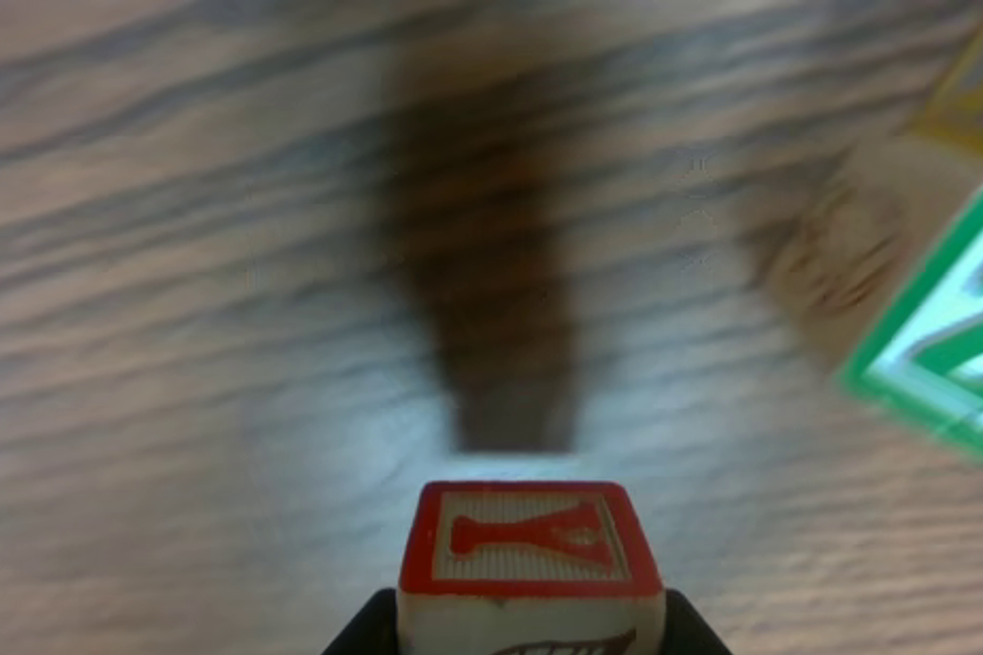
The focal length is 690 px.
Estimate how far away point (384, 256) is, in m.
0.109
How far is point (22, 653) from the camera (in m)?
0.149
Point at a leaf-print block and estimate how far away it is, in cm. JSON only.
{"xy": [528, 581], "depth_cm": 7.8}
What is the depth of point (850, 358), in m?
0.087
